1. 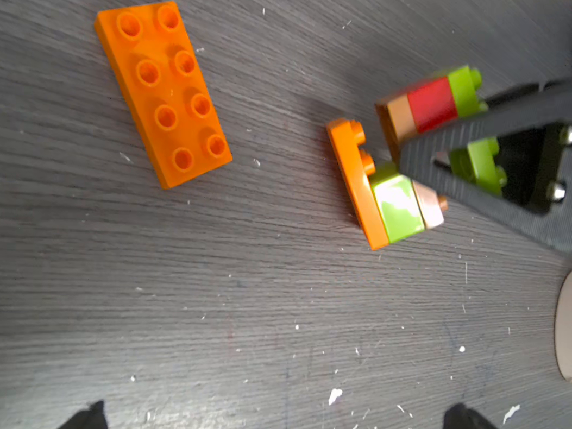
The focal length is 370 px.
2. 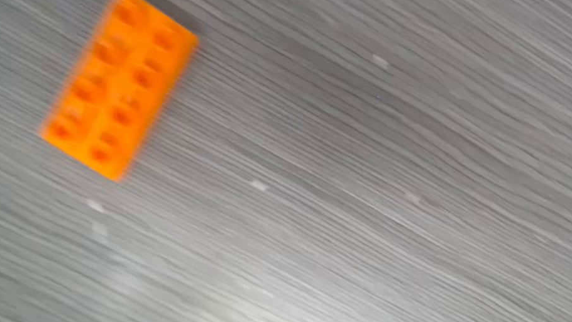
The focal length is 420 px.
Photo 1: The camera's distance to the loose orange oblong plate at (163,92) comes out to 14cm.
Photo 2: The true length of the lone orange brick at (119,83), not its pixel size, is 6cm.
